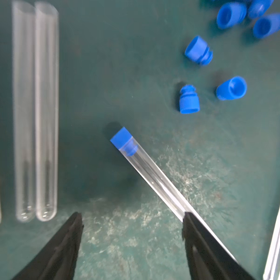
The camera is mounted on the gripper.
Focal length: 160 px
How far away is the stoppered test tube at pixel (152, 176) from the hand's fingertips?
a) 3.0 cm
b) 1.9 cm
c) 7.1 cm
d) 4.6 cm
d
